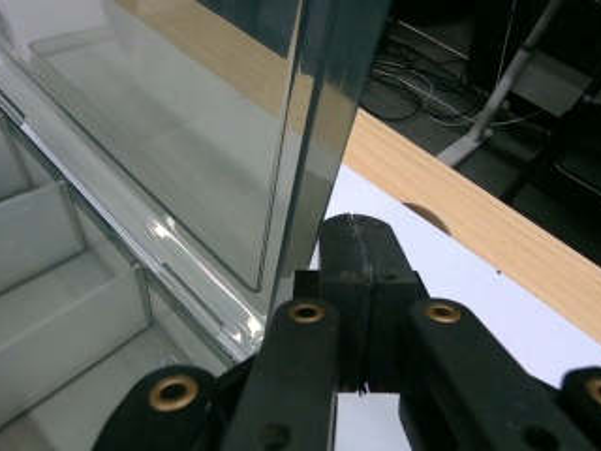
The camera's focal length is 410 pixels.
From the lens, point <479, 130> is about one thousand four hundred fifty-one millimetres away.
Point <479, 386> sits fifty-two millimetres from the camera.
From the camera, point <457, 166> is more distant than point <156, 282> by one thousand two hundred eighty-eight millimetres.
